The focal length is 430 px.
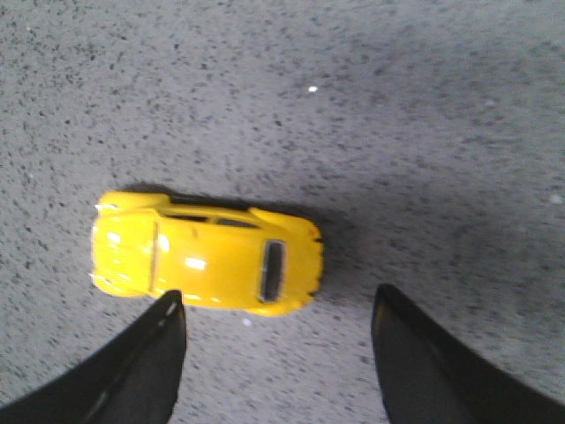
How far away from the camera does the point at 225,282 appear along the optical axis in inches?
6.94

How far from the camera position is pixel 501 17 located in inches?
7.84

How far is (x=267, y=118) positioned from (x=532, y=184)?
12.5 cm

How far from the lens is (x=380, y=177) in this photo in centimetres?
20.5

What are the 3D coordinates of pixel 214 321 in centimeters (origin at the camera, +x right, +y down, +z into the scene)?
(-3.2, 5.9, 21.4)

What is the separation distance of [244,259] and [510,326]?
5.09 inches

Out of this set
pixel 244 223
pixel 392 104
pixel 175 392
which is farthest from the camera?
pixel 392 104

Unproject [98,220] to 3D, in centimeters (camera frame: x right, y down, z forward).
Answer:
(-8.1, 0.8, 19.5)

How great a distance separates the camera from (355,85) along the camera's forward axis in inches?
8.05

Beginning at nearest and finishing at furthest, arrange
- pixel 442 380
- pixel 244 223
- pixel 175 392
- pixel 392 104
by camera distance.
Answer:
1. pixel 442 380
2. pixel 175 392
3. pixel 244 223
4. pixel 392 104

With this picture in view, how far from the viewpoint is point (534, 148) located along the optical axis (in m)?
0.20

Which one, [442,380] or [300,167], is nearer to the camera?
[442,380]

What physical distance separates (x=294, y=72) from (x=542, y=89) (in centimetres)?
11.3

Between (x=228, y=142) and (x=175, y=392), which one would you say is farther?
(x=228, y=142)

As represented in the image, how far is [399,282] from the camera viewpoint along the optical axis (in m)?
0.21

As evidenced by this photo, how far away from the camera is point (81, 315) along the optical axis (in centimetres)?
21.8

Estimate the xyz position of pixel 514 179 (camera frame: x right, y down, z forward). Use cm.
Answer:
(10.7, -1.0, 20.1)

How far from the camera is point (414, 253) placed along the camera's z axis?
0.674ft

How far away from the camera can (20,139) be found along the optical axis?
0.711 feet

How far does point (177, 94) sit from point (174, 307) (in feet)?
0.45

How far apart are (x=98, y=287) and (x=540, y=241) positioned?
0.694 ft

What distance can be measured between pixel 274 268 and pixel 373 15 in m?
0.12

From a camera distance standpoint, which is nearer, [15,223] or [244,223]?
[244,223]
